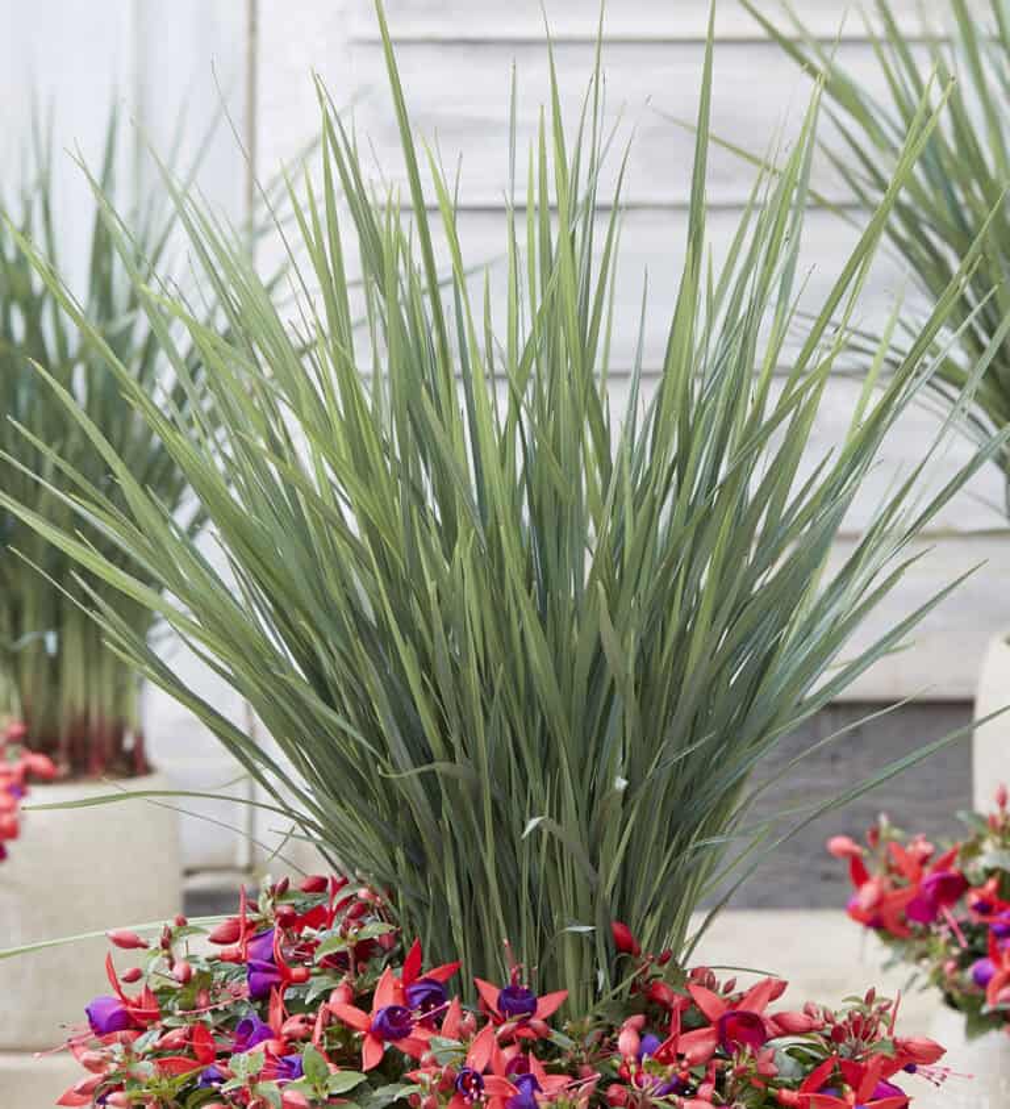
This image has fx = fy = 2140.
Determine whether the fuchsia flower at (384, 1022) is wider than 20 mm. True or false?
true
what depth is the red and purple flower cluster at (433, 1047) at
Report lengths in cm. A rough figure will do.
90 cm
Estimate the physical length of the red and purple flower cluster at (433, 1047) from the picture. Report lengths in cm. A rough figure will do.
37 cm
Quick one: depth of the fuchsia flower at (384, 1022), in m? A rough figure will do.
0.92 m
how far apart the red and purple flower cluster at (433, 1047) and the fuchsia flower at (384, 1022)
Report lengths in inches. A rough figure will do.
1 in
